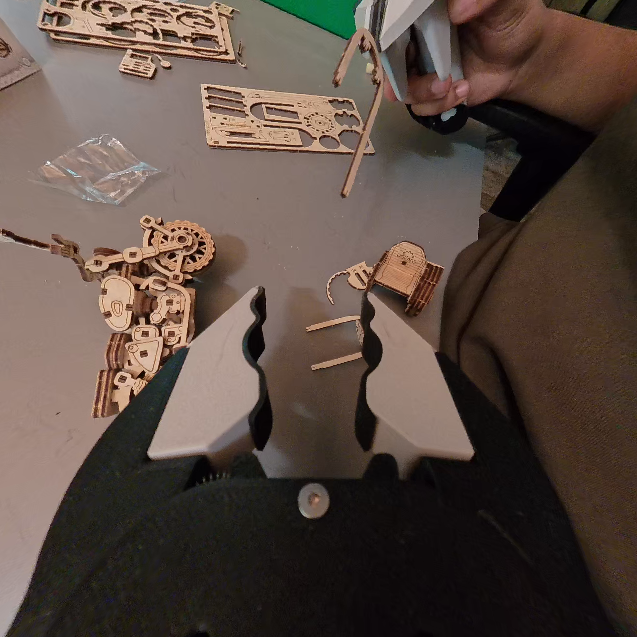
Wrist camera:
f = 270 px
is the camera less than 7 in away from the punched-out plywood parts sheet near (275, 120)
No.
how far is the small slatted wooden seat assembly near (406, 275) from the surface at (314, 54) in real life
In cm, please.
About 34.0 cm.
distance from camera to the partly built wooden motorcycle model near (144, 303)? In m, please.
About 0.141 m.
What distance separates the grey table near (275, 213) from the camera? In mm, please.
About 225 mm.
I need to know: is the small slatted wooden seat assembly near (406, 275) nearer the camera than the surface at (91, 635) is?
No.
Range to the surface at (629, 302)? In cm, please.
About 13.6 cm.
